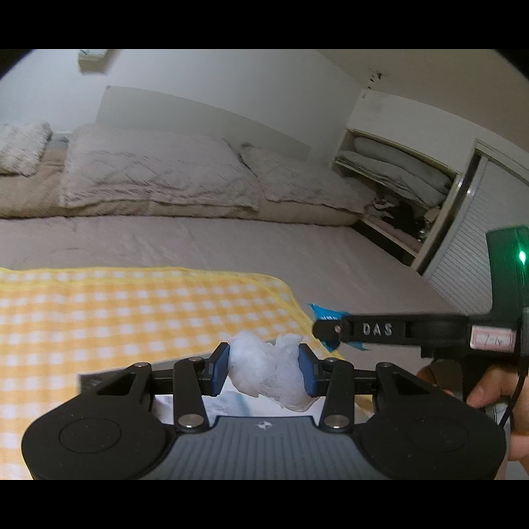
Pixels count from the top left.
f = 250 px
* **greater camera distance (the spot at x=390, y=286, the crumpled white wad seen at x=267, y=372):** the spot at x=390, y=286
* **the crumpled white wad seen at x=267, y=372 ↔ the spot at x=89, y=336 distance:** 303 millimeters
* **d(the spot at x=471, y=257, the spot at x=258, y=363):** 1334 millimeters
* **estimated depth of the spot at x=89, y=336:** 291 millimeters
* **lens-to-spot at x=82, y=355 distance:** 264 millimeters
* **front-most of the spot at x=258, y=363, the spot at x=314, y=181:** the spot at x=258, y=363
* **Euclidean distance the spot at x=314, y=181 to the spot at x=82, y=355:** 1192 millimeters
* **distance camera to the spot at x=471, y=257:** 918 millimeters
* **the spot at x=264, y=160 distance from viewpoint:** 1042 millimeters
